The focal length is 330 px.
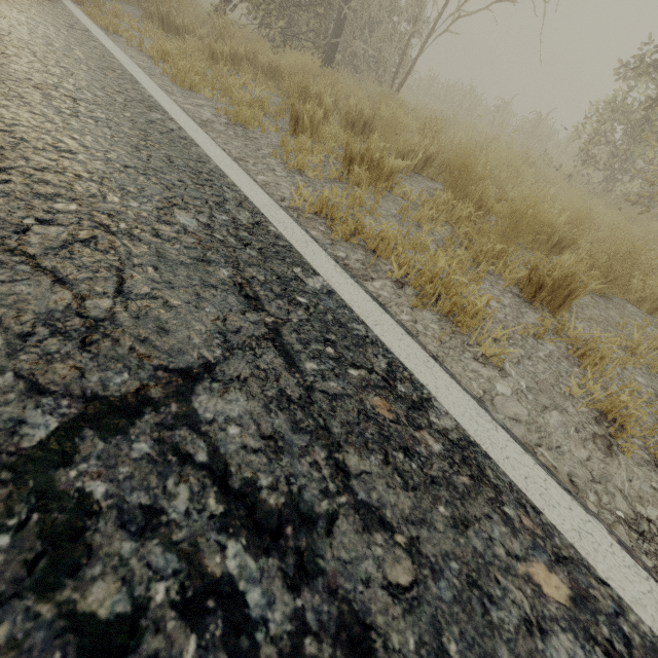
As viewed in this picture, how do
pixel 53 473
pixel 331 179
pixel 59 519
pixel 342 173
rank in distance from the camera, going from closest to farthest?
pixel 59 519 < pixel 53 473 < pixel 331 179 < pixel 342 173

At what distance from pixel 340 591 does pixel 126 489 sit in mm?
408

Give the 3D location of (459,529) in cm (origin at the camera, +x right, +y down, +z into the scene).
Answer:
(29, 45, 74)

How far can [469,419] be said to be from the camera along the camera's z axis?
104 cm

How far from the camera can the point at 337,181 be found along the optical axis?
9.89 ft

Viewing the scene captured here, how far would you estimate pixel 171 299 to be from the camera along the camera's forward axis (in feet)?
3.11

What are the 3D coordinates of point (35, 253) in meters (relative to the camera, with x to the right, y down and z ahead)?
(-0.80, -0.21, 0.89)

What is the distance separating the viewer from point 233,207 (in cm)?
158

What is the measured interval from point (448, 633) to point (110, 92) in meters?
3.18

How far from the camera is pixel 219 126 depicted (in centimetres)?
297

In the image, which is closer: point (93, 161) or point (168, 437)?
point (168, 437)

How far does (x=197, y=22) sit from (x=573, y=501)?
11.3 m

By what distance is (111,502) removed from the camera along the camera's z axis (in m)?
0.54

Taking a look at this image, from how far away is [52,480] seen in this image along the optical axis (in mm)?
539

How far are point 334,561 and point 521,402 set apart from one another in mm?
1150

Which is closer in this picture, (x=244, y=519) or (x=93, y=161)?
(x=244, y=519)

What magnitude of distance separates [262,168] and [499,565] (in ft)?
8.70

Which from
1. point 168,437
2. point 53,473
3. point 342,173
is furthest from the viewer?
point 342,173

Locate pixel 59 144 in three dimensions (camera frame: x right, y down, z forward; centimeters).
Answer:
(-115, -78, 140)

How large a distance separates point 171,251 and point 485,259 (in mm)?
2219

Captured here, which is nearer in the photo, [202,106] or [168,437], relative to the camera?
[168,437]

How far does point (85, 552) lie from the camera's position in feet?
1.60

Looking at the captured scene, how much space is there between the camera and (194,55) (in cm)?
554
